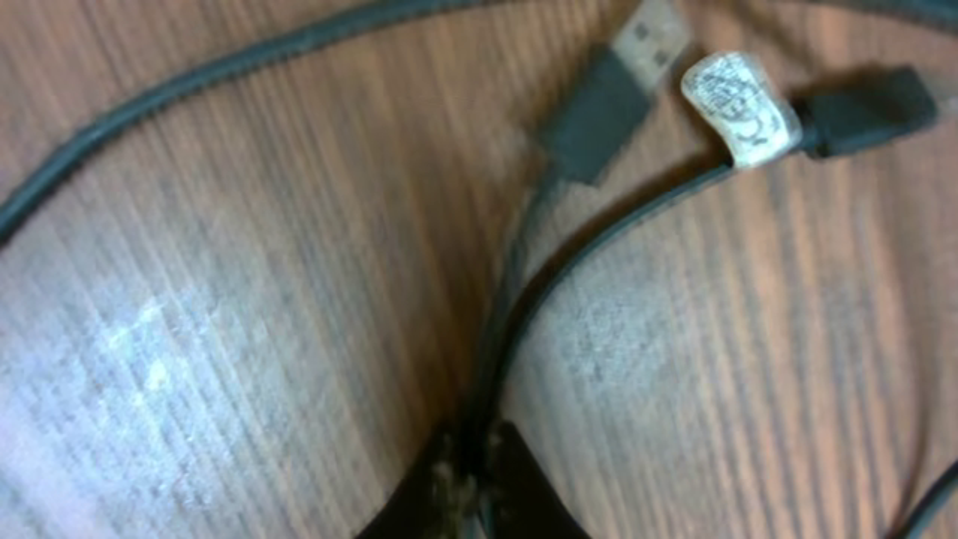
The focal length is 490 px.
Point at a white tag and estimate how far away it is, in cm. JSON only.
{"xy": [726, 89], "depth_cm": 8.1}
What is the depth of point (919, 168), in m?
0.094
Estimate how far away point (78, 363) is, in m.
0.084
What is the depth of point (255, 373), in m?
0.088
